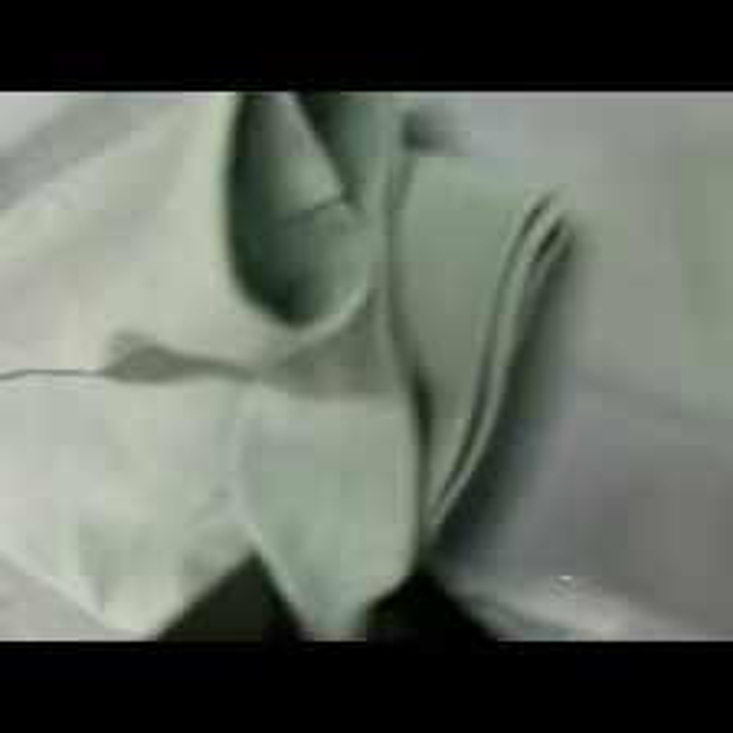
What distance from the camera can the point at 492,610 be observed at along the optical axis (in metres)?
0.14

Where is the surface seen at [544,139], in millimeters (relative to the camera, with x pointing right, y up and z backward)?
(28, 33, -93)

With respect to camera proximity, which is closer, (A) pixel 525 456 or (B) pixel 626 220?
(B) pixel 626 220

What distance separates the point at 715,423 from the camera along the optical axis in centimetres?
9.6

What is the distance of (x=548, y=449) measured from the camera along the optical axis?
118mm

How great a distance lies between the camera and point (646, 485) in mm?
108

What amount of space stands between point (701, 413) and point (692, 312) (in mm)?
14

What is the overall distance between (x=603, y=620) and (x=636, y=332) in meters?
0.06

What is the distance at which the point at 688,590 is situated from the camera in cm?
11.2

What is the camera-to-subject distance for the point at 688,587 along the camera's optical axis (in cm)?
11.2

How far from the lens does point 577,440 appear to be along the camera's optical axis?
0.369ft

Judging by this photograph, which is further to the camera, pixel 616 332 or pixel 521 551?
pixel 521 551

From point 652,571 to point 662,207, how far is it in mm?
56

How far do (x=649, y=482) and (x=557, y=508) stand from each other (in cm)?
1.8

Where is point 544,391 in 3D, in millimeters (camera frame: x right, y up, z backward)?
(34, 2, -112)

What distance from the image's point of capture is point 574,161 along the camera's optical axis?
0.09 m

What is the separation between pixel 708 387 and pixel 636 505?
23 mm

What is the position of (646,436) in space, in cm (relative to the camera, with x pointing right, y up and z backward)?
(4.5, -0.4, -10.2)

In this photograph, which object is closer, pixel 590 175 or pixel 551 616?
pixel 590 175

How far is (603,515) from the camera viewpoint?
0.380ft

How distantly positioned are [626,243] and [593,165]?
0.01 metres
